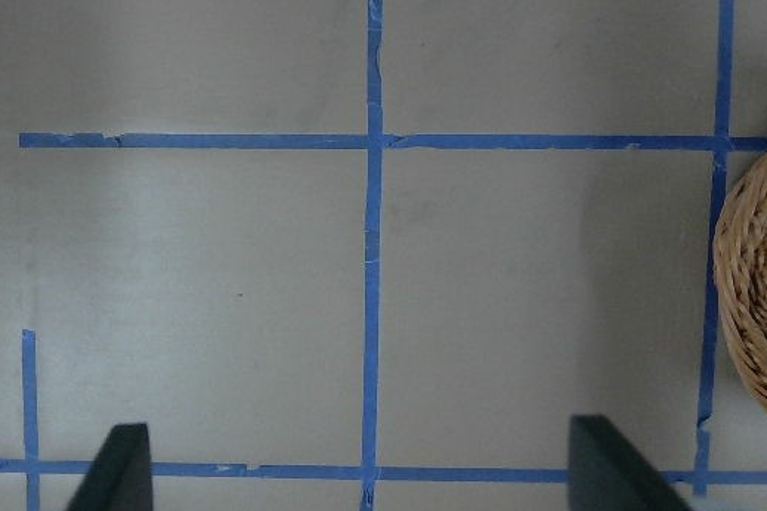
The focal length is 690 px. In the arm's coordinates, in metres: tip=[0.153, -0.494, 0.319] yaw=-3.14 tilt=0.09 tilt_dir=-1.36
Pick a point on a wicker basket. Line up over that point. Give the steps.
Wicker basket: pixel (748, 291)
Spot straight below the gripper: (335, 265)
Error right in the picture ~ 0.243 m
Error up in the picture ~ -0.011 m
Picture right, in the arm's axes = (cos(yaw), sin(yaw)) = (cos(-3.14), sin(-3.14)) = (-1.000, -0.002)
Picture up, in the arm's axes = (-sin(yaw), cos(yaw)) = (0.002, -1.000)
Move = error right * picture right + error up * picture up = 0.243 * (-1.000, -0.002) + (-0.011) * (0.002, -1.000) = (-0.243, 0.011) m
Goal = tip + move = (0.153, -0.494) + (-0.243, 0.011) = (-0.090, -0.483) m
Distance to move = sqrt((-0.243)**2 + 0.011**2) = 0.243 m
Lined up already (within 0.02 m)? 0.243 >= 0.02, so no
